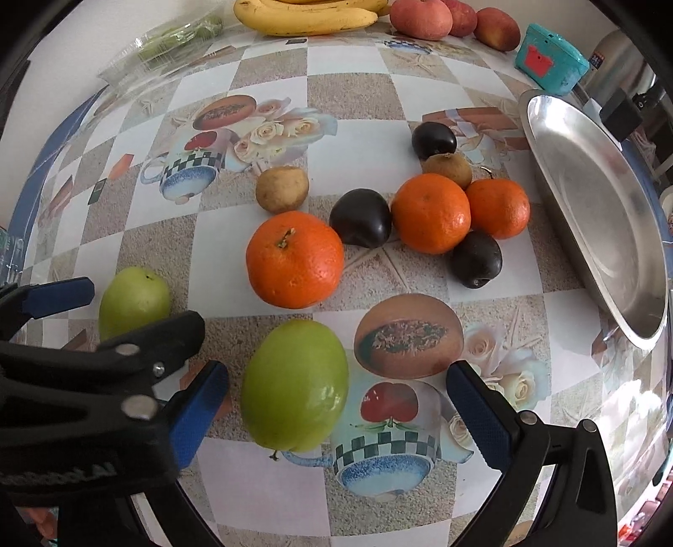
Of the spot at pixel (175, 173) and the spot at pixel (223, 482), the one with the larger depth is the spot at pixel (175, 173).
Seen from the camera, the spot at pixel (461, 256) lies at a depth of 105 mm.
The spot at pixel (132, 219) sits 133 mm from the camera.
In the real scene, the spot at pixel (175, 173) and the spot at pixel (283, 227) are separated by 116 mm, point to point.
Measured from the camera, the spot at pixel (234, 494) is 96 mm away.
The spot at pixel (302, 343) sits 84 mm from the camera.
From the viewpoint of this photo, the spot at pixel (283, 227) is 93 mm away.
